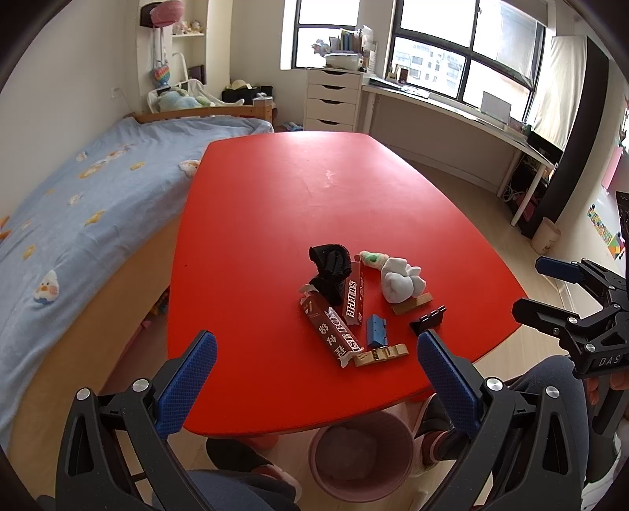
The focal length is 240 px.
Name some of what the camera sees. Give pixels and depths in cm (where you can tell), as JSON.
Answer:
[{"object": "pink trash bin", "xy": [362, 456], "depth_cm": 47.4}, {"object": "white crumpled tissue ball", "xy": [401, 285], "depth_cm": 24.4}, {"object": "black binder clip", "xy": [429, 320], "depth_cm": 23.5}, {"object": "blue block", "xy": [376, 329], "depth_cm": 23.3}, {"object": "long desk", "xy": [472, 118], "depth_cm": 107.2}, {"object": "blue cover", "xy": [78, 208]}]

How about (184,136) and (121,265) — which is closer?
(121,265)

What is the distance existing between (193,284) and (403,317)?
25.0 centimetres

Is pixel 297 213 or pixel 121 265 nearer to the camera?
pixel 297 213

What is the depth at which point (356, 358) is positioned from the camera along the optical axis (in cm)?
21.9

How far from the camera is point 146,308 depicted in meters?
0.567

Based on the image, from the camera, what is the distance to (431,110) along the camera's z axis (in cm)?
148.1

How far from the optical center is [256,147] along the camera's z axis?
1.857 feet

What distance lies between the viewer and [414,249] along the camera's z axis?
33.9 cm

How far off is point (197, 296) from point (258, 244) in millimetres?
109

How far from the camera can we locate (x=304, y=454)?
19.29 inches

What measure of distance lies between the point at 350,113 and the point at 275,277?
1400 millimetres

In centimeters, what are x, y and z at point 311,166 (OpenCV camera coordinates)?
(-1.4, -21.9, 49.5)

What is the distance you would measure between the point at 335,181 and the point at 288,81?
1917 millimetres

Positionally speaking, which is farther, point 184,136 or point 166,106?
point 166,106

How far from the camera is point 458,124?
4.811 ft

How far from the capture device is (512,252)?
1.163 meters

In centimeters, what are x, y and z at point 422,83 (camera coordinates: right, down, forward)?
(90.6, -157.9, 148.9)
